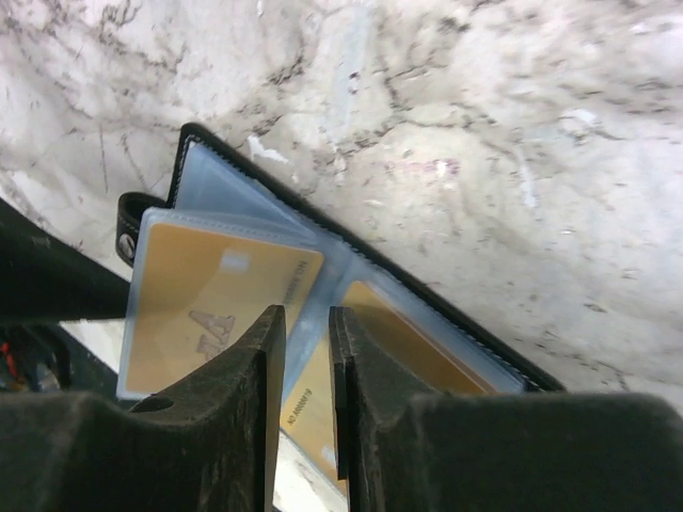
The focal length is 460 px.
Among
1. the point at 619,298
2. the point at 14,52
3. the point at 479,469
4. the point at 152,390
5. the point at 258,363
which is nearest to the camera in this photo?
the point at 479,469

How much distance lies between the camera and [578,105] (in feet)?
0.352

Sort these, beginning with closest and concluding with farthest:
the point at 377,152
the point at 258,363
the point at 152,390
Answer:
the point at 258,363 < the point at 377,152 < the point at 152,390

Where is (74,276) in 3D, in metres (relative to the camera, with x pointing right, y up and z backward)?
(-0.086, -0.007, -0.146)

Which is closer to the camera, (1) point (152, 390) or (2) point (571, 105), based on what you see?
(2) point (571, 105)

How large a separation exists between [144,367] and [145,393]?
12 millimetres

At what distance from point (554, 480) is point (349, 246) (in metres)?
0.124

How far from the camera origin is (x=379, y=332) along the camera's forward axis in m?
0.148

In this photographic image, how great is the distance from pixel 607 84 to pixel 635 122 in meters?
0.010

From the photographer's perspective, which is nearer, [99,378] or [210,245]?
[210,245]

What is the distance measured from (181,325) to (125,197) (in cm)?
6.9

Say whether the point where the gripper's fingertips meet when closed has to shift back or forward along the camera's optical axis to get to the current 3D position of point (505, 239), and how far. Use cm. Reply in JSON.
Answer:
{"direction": "back", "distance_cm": 2.2}

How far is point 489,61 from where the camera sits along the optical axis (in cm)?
11.4

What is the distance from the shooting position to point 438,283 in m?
0.142

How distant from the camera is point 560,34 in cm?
10.5

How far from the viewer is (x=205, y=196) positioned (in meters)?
0.174

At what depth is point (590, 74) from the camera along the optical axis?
0.342 feet

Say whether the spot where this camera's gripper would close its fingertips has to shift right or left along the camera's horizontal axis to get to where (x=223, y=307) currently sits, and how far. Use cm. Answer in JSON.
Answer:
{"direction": "left", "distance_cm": 3.0}

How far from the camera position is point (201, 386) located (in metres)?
0.082

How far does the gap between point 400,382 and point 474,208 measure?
62 millimetres

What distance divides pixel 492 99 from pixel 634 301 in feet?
0.200

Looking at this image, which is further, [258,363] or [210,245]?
[210,245]

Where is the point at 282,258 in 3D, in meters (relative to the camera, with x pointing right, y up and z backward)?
(-0.020, -0.001, -0.153)

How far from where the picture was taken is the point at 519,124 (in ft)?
0.378

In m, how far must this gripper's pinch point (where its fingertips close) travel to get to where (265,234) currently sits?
0.030

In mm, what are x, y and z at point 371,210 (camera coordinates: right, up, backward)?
(9, 14, -146)

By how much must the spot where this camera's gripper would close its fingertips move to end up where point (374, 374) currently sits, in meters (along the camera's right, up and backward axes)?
(0.017, -0.003, 0.061)
